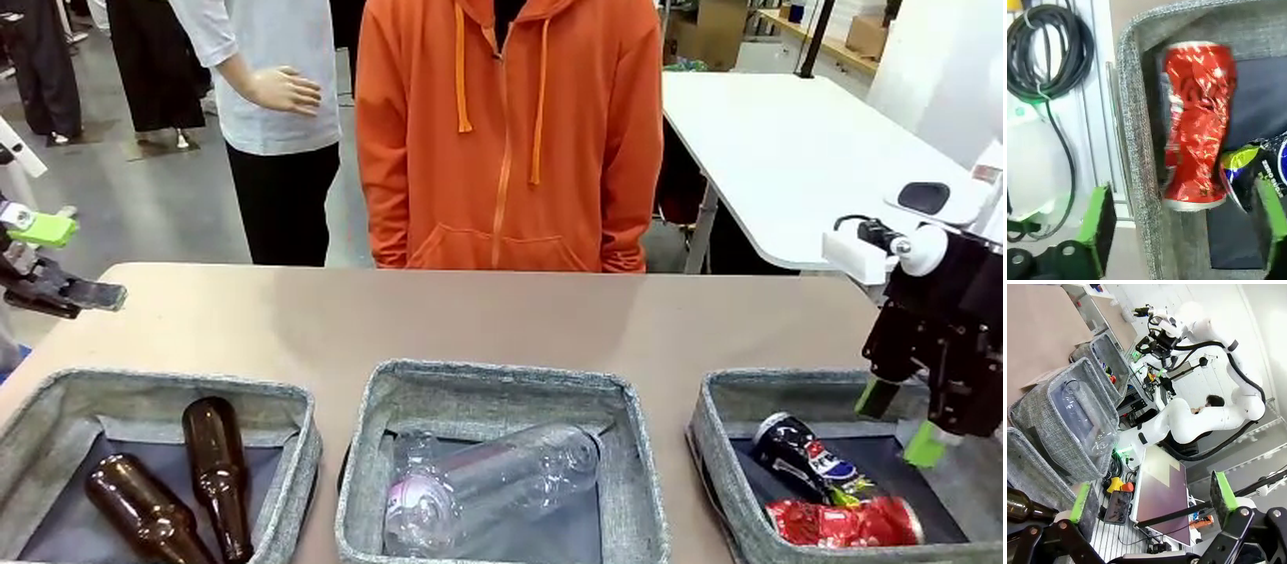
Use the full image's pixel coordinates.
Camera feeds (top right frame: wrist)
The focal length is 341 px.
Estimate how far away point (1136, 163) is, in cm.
24.6
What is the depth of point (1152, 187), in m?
0.262
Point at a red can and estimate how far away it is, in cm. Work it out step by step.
Pixel: (1194, 125)
Edges: (1199, 210), (1201, 42)
Size in the image = √((1201 - 1199)² + (210 - 42)²) = 168 px
Actual size ≈ 12.4 cm
Distance from the camera = focal length · actual size / size in the image = 341 · 12.4 / 168 = 25.2 cm
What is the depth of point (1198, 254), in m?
0.320
